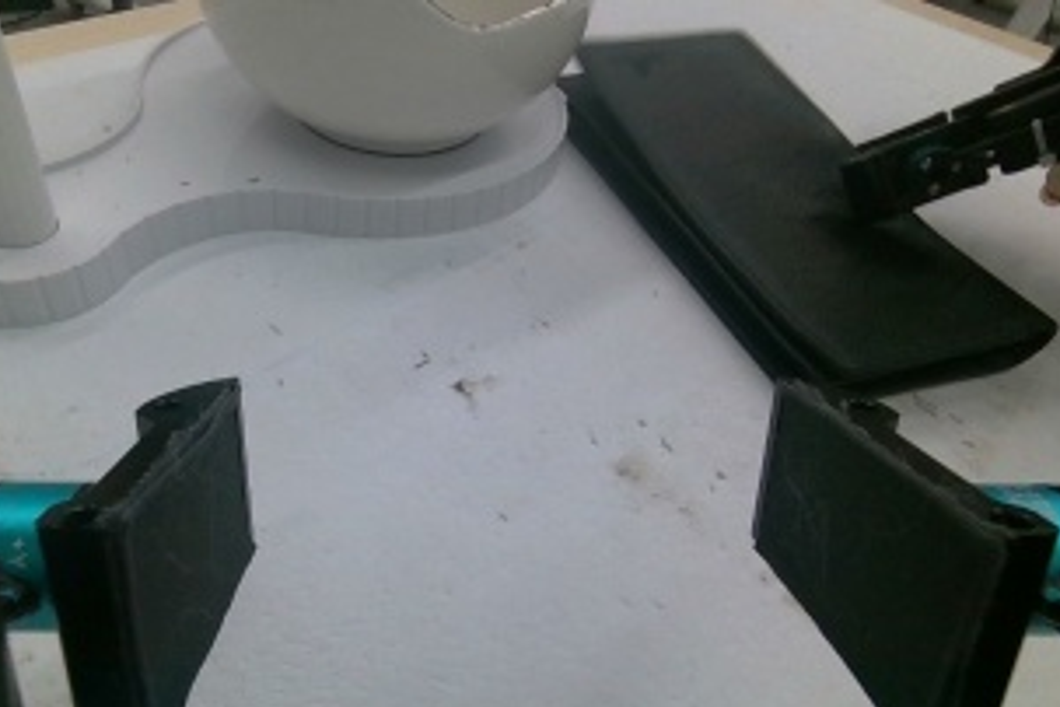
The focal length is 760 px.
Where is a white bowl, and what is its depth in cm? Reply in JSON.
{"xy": [397, 75], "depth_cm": 22.7}
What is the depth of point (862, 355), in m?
0.222
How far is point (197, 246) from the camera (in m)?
0.245
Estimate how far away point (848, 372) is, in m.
0.219
